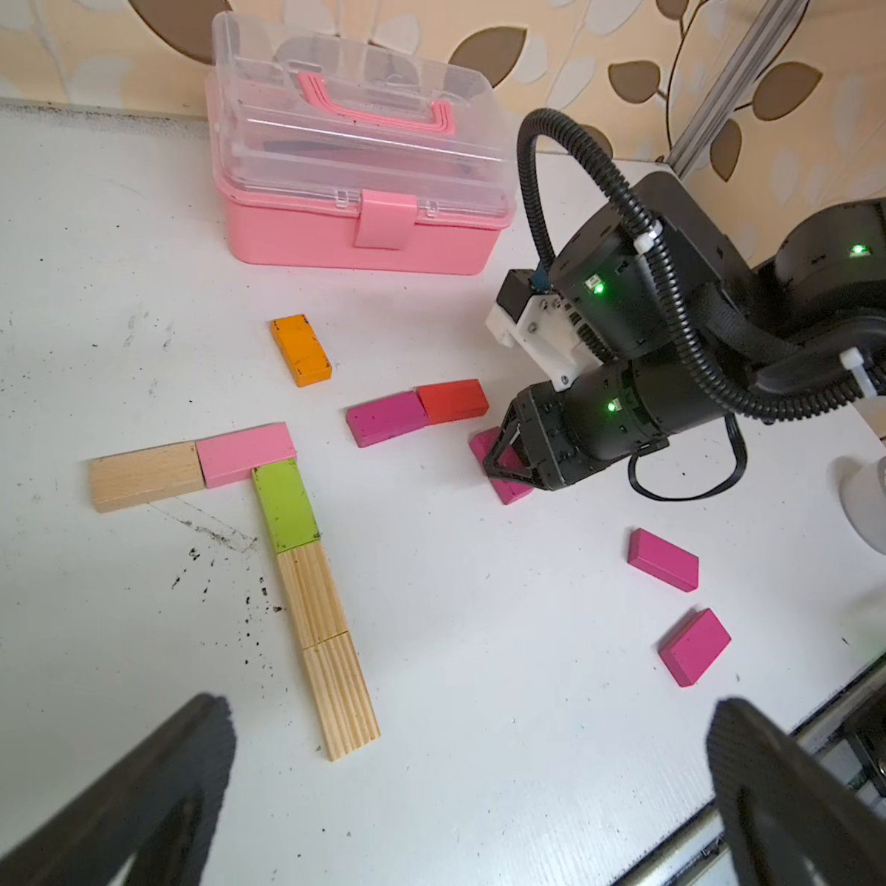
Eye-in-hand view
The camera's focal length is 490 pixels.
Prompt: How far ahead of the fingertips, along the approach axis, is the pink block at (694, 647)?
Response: 21.2 cm

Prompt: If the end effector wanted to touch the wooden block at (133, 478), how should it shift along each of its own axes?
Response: left by 21.4 cm / down by 7.1 cm / forward by 20.5 cm

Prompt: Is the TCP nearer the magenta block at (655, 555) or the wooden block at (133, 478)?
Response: the wooden block

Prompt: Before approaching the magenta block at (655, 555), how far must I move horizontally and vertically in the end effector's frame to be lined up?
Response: right by 15.2 cm / down by 17.9 cm

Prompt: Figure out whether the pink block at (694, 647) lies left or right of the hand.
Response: right

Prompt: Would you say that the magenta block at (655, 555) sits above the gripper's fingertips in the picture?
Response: yes

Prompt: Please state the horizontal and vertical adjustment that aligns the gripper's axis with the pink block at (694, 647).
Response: right by 17.2 cm / down by 22.0 cm

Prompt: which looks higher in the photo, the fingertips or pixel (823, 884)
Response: the fingertips

